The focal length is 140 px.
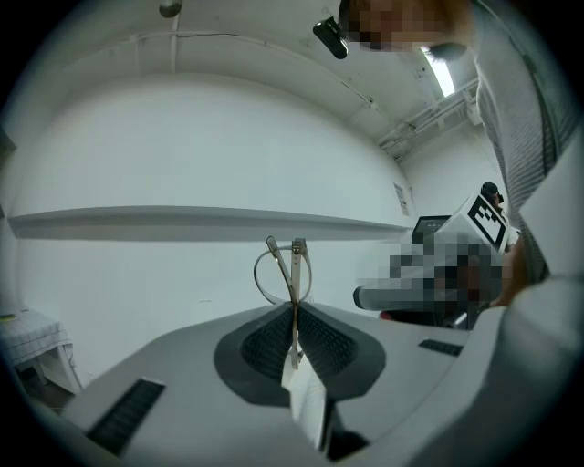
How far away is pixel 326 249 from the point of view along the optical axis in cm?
115.0

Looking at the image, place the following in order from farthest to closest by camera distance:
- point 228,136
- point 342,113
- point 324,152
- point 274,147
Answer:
point 342,113
point 324,152
point 274,147
point 228,136

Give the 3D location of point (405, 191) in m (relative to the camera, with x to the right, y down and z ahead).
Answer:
(2.119, -0.797, 2.111)

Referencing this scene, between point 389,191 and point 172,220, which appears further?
point 389,191

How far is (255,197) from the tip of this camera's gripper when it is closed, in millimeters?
786

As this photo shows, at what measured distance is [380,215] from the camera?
4.599ft

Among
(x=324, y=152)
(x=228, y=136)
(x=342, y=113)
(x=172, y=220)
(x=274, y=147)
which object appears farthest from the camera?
(x=342, y=113)

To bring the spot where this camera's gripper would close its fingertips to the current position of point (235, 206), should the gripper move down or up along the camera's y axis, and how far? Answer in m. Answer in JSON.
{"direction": "up", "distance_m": 0.206}

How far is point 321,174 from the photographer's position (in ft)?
3.649

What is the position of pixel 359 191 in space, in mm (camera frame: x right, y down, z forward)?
(699, -442, 1324)

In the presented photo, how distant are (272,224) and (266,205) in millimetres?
184

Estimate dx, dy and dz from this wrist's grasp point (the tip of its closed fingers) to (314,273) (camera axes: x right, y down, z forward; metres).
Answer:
(0.158, 0.260, 0.937)

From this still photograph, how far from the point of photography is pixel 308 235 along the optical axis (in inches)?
43.30

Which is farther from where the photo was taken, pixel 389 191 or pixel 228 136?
pixel 389 191

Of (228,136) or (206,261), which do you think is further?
(228,136)

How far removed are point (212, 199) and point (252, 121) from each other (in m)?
0.789

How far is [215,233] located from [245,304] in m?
0.471

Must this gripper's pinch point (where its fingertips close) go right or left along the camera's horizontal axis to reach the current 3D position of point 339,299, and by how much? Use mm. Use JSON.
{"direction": "right", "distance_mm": 400}

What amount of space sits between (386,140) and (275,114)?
211.3cm

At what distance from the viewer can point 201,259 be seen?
2.350 ft

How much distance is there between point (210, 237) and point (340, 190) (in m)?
1.105

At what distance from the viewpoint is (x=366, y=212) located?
1284 millimetres

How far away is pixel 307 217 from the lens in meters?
1.004

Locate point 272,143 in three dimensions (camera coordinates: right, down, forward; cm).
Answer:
(-16.4, -70.8, 96.7)

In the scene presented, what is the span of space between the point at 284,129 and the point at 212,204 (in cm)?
93.3

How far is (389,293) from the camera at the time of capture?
104mm

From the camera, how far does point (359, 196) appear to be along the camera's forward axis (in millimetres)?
1286
